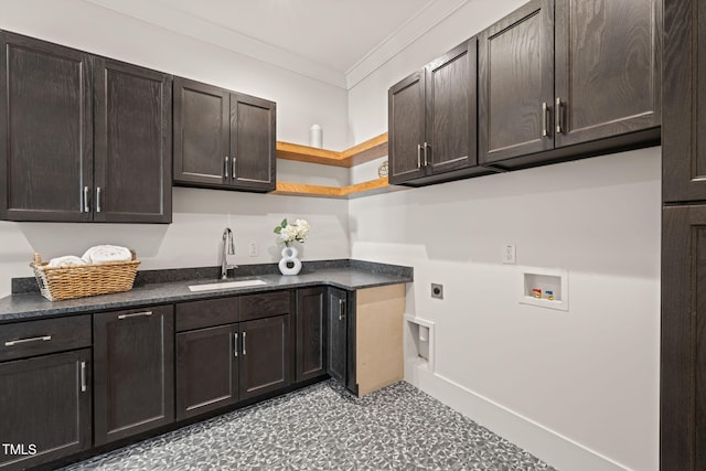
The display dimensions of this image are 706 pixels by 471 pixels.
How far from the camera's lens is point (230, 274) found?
8.98ft

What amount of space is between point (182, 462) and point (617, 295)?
2.43 m

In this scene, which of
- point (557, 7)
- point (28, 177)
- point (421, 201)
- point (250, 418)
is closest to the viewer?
point (557, 7)

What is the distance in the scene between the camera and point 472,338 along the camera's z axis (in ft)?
7.14

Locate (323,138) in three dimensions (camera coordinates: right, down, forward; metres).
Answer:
(-0.31, -1.03, 3.34)

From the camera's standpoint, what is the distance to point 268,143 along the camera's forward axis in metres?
2.65

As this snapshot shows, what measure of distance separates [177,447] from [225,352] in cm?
57

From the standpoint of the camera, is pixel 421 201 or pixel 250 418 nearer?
pixel 250 418

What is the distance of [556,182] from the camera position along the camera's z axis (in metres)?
1.72

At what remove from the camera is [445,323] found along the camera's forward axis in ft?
7.79

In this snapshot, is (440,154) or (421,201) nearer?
(440,154)

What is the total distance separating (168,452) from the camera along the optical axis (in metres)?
1.83

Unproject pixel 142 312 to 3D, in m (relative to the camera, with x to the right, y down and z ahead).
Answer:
(-1.25, 0.46, 1.87)

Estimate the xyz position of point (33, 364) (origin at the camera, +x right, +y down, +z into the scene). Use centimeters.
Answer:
(-161, 65, 159)

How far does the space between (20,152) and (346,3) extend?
2.32 meters

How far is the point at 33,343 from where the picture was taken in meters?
1.58

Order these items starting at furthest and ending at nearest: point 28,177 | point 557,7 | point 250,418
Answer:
point 250,418, point 28,177, point 557,7

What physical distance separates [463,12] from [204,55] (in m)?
2.10

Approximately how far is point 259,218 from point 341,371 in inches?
60.0

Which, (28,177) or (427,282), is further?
(427,282)

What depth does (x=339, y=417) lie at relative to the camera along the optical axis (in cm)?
218

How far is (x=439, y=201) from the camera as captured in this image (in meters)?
2.42

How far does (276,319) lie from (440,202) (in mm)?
1531
